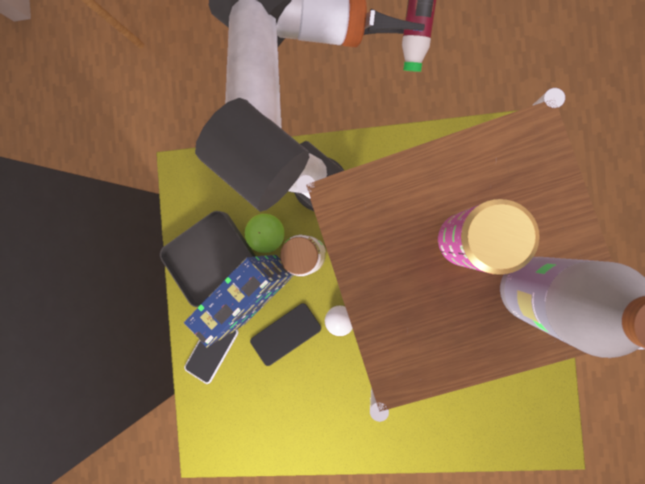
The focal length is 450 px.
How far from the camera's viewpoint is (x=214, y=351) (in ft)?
3.290

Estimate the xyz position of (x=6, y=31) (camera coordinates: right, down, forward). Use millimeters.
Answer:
(-1312, -873, 1865)

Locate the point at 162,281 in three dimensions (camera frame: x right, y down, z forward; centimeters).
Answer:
(-60.1, 14.7, 168.7)

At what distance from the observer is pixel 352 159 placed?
38.42 inches

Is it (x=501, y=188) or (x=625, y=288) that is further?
(x=501, y=188)

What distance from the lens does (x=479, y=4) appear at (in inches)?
64.11

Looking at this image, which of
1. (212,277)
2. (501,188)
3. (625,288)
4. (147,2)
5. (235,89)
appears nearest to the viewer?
(625,288)

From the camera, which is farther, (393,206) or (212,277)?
(212,277)

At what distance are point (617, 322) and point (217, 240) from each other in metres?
0.854

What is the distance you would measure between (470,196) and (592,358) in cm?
145.4

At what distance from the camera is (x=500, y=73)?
1617 mm

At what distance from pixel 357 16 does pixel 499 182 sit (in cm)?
38.5

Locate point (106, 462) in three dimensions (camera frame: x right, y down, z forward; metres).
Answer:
(-0.866, 0.882, 1.796)

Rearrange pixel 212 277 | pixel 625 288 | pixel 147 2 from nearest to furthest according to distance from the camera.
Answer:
1. pixel 625 288
2. pixel 212 277
3. pixel 147 2

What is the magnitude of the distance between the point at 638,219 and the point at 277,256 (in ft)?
4.350

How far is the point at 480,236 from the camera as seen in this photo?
31.5 centimetres

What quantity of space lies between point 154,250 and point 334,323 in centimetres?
97.9

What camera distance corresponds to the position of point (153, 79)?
70.19 inches

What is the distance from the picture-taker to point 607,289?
0.899 ft

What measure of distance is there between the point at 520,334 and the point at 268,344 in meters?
0.647

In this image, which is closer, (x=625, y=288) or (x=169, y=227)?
(x=625, y=288)

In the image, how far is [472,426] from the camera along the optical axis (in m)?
0.940

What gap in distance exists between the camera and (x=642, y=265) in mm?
1553
